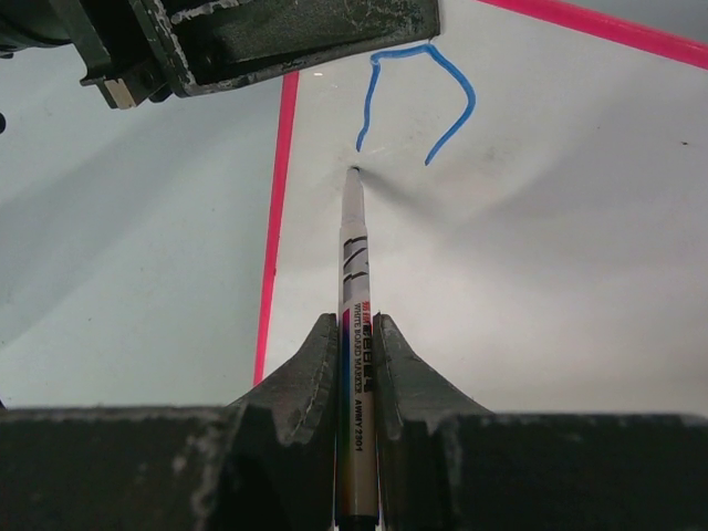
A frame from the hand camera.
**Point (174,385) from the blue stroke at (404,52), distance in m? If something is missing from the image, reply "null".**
0.304 metres

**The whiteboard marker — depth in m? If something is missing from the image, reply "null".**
0.157 metres

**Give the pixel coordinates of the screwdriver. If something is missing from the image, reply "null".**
null

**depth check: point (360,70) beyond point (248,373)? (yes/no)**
No

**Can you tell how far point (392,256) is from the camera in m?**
0.212 metres

